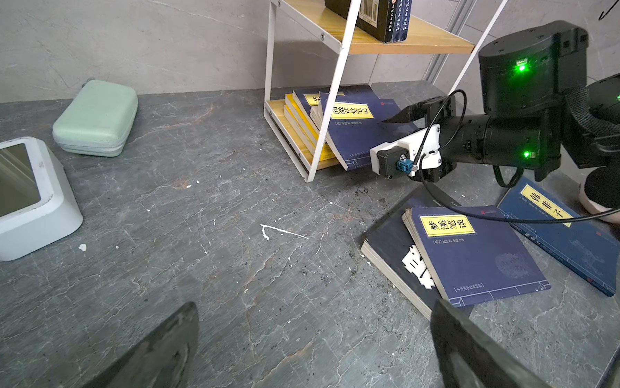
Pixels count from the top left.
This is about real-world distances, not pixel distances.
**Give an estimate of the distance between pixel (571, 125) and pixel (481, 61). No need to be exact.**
10 cm

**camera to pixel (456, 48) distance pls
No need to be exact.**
36 cm

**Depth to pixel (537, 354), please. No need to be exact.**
29 cm

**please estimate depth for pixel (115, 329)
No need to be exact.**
24 cm

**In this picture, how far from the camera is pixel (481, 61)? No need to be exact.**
21 cm

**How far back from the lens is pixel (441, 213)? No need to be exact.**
37 cm

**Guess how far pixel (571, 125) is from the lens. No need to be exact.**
21 cm

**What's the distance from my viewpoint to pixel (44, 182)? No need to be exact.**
27 cm

